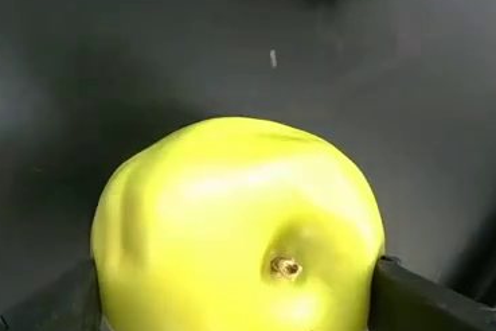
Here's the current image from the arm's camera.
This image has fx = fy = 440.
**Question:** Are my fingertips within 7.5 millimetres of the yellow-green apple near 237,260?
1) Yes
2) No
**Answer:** 2) No

